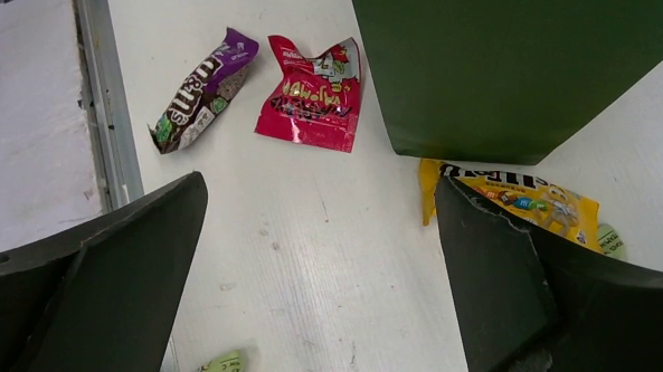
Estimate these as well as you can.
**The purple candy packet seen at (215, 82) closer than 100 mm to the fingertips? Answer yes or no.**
No.

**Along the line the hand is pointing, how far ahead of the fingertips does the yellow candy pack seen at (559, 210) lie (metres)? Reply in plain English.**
The fingertips would come level with the yellow candy pack seen at (559, 210) after a forward move of 0.064 m.

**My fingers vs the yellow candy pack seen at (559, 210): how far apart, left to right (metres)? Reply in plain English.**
The left/right gap between the gripper fingers and the yellow candy pack seen at (559, 210) measures 0.152 m right.

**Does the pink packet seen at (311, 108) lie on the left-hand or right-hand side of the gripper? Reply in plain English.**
The lateral correction needed for the pink packet seen at (311, 108) is to the left.

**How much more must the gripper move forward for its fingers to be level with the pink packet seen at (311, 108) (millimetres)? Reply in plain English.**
The along-axis distance from the fingertips to the pink packet seen at (311, 108) works out to 180 mm.

